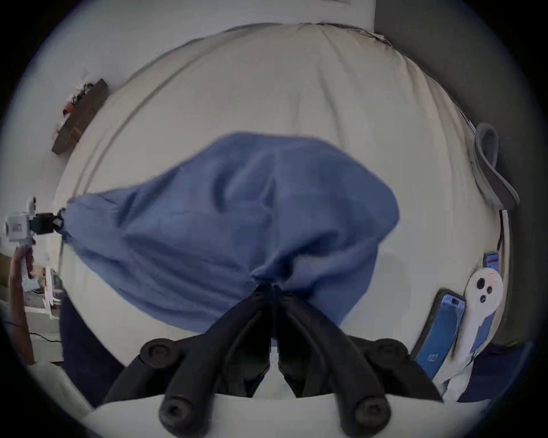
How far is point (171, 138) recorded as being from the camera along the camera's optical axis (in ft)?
0.600

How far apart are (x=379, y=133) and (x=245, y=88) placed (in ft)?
0.690

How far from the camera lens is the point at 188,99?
0.694ft

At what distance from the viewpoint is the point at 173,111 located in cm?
20.6

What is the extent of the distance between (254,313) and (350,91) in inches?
11.62

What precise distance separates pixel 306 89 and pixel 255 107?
86 millimetres

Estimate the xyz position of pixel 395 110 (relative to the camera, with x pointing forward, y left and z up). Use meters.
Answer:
(0.170, -0.192, 0.173)

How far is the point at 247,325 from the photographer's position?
2.51 inches

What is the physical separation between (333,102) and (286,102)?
0.066 m

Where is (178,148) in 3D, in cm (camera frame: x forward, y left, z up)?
(17.6, 12.5, 9.4)

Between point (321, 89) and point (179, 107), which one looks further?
point (179, 107)

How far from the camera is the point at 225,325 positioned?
0.203 feet

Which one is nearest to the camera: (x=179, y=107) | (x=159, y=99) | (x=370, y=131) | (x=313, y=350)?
(x=313, y=350)

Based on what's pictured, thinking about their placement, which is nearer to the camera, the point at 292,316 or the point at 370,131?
the point at 292,316

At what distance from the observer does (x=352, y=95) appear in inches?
7.04

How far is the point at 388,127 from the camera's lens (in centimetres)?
16.5

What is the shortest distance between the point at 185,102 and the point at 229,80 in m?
0.088

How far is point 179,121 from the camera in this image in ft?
0.633

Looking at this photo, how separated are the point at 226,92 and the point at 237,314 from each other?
0.291m

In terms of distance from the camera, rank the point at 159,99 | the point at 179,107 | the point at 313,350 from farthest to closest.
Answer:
the point at 159,99 → the point at 179,107 → the point at 313,350

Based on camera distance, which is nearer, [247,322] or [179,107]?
[247,322]

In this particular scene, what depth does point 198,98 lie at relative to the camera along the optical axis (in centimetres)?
20.7

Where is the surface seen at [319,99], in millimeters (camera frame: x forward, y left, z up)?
(180, -64, 167)
